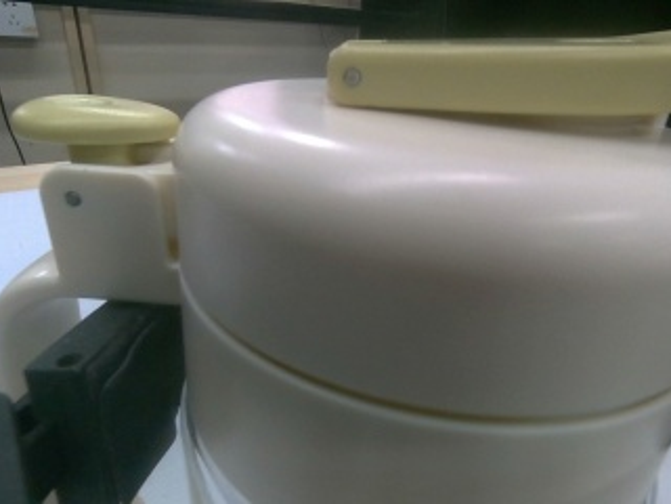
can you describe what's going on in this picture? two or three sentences a big off-white container with a rounded top fills most of the view, with a pale yellow bar across its top and a yellow knob and handle on the left. a dark gripper-like part reaches in from the lower left. the background is a bit blurry, with a beige wall and a dark area behind.
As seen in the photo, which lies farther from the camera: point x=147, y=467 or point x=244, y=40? point x=244, y=40
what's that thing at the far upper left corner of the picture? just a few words a white wall socket
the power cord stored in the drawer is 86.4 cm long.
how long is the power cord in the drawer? 86.4 cm
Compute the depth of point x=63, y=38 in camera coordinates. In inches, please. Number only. 46.6
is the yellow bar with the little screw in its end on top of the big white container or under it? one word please on
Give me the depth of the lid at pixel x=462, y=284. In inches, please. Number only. 1.7
